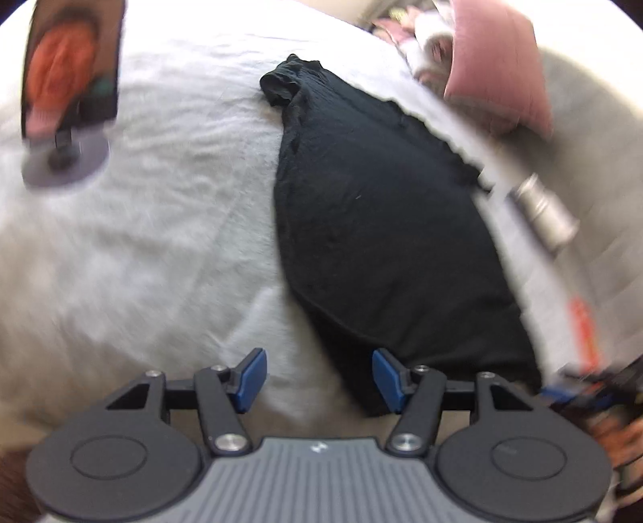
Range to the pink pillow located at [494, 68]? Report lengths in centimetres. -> 66.2 centimetres.
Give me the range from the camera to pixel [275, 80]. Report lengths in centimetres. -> 31.2 centimetres.
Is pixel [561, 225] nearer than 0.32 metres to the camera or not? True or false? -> False.
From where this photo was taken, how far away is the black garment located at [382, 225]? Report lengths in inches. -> 11.3 inches.
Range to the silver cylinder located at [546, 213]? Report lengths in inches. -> 21.6 inches.
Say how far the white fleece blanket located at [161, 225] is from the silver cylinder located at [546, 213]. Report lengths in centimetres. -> 75.6 centimetres.
